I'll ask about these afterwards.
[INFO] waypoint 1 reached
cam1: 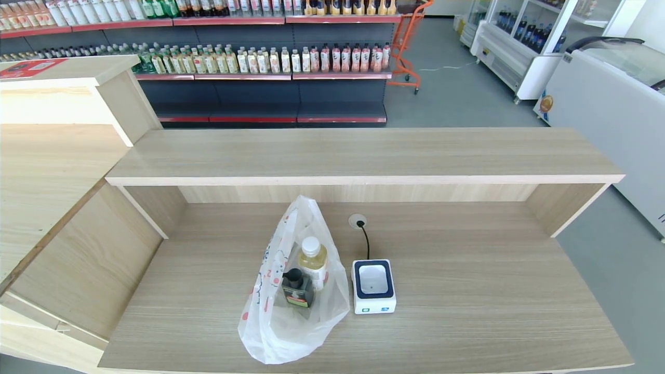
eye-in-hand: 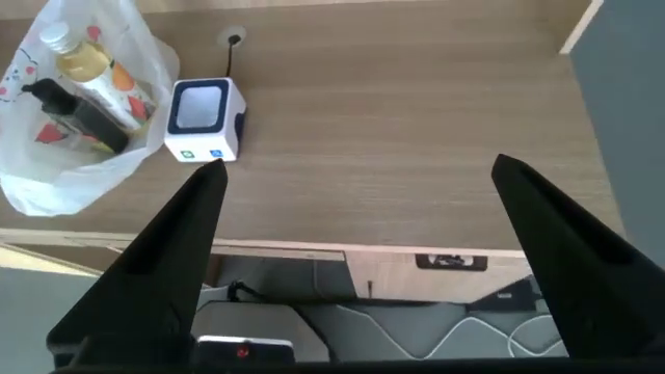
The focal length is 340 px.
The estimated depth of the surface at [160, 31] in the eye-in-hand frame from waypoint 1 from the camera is 67.7cm.
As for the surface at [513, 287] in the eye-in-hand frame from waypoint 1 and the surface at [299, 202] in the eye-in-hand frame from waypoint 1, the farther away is the surface at [513, 287] in the eye-in-hand frame from waypoint 1.
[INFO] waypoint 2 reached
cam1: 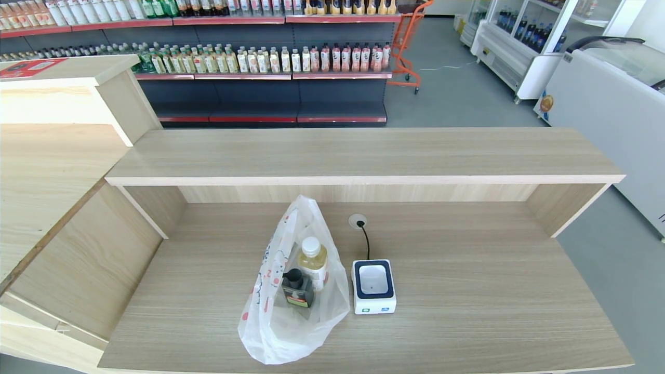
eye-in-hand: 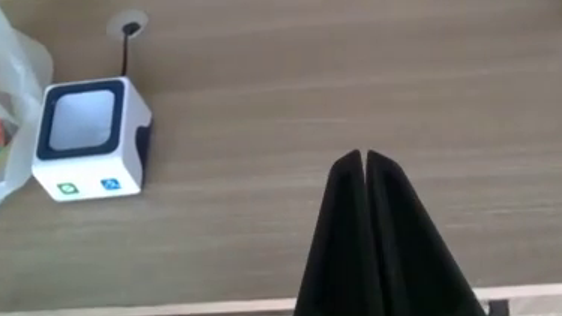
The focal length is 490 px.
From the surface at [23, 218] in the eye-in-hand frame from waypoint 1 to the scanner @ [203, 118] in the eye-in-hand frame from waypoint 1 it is 31.7cm.
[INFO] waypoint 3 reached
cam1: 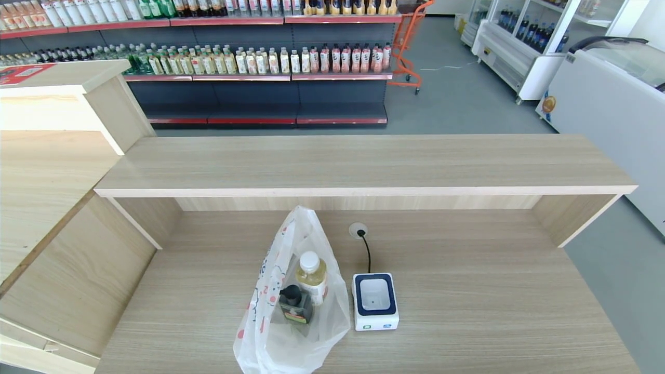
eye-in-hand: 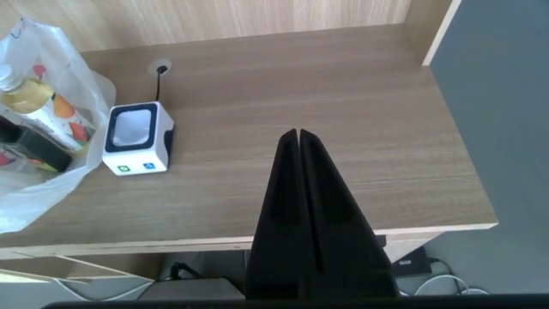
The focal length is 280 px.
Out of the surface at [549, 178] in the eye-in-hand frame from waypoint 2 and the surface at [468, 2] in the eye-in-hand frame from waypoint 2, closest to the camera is the surface at [549, 178] in the eye-in-hand frame from waypoint 2.
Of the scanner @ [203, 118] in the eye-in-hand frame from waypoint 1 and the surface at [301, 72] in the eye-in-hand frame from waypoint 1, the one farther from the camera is the surface at [301, 72] in the eye-in-hand frame from waypoint 1.
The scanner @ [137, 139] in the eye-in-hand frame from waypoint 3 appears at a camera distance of 47.0cm.
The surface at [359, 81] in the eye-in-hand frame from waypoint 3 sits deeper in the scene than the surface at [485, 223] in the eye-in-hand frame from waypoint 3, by 15.8cm.
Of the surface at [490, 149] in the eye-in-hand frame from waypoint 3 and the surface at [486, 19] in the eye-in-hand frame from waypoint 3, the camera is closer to the surface at [490, 149] in the eye-in-hand frame from waypoint 3.
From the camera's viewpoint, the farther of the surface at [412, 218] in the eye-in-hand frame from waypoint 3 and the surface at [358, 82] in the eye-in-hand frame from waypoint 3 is the surface at [358, 82] in the eye-in-hand frame from waypoint 3.
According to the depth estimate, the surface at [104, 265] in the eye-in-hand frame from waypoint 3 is 79.8cm from the camera.
